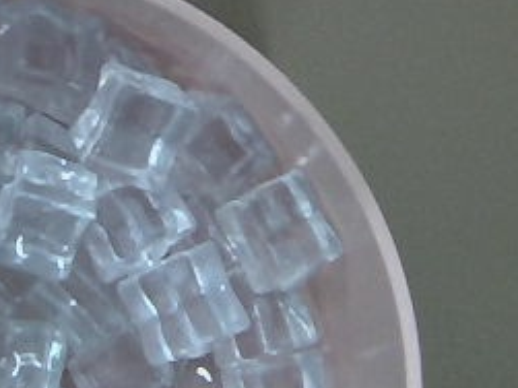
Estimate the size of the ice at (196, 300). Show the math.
Real size ~ 2.6 cm
Opposite edges: (138, 327), (230, 285)
Size in the image = sqrt((230 - 138)**2 + (327 - 285)**2) = 101 px
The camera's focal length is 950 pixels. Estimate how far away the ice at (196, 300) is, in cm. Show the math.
Distance from the camera = focal length * real size / size in the image = 950 * 2.6 / 101 = 24.5 cm
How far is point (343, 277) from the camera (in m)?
0.23
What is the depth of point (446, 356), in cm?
30.8
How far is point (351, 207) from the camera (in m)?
0.22
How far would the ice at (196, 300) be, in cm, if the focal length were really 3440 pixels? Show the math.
Distance from the camera = focal length * real size / size in the image = 3440 * 2.6 / 101 = 88.6 cm
